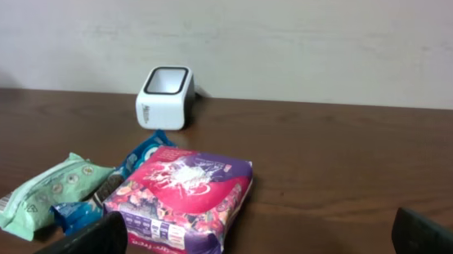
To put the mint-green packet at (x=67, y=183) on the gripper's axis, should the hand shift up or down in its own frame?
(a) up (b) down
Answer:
b
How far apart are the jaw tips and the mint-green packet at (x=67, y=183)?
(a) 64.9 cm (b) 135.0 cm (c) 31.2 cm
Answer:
c
